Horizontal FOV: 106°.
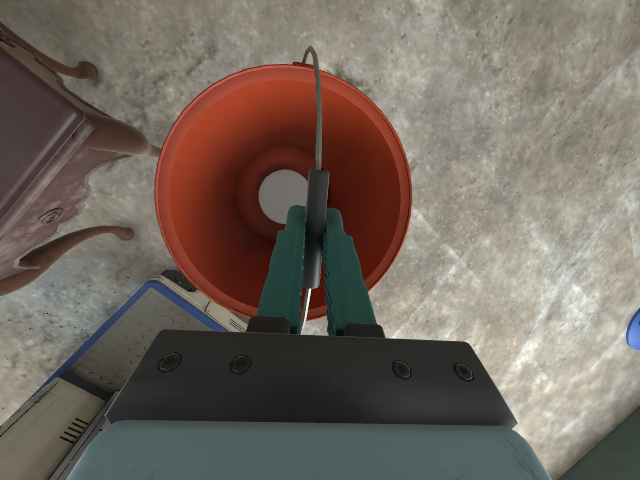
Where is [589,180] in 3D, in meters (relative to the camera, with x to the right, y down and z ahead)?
(1.151, -0.254, 1.030)

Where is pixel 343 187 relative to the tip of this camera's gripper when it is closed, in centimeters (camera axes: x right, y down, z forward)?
(4.9, -8.5, 29.5)

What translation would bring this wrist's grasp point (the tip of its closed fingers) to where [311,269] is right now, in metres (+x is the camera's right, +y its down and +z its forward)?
(-0.001, 0.033, -0.024)

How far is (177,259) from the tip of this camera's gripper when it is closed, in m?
0.18

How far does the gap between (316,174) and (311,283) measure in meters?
0.06

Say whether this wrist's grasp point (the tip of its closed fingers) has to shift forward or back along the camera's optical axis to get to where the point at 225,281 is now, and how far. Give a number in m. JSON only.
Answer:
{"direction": "forward", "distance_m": 0.133}

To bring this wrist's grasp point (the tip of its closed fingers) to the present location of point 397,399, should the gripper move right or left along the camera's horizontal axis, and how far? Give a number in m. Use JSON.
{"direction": "right", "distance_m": 0.021}

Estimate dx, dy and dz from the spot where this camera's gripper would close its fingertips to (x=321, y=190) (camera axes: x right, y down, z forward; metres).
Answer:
(0.005, -0.012, -0.034)

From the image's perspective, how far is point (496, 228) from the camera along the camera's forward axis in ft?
3.27

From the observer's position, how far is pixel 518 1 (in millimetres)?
801

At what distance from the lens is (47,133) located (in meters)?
0.24

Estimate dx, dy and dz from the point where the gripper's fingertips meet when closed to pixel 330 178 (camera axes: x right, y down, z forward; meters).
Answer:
(0.027, -0.116, 0.347)

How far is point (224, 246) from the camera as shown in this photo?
0.36 meters

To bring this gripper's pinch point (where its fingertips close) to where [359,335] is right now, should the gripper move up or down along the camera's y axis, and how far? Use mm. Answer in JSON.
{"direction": "down", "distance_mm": 45}

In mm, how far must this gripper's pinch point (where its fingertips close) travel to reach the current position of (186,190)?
195

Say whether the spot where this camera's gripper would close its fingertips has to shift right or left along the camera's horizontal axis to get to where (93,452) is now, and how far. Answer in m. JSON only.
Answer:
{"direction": "left", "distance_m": 0.032}

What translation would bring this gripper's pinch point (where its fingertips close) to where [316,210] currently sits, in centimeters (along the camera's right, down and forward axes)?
(0.2, -0.1, -3.2)

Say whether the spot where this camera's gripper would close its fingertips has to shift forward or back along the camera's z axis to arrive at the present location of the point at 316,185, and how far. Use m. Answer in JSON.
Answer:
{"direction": "back", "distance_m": 0.035}
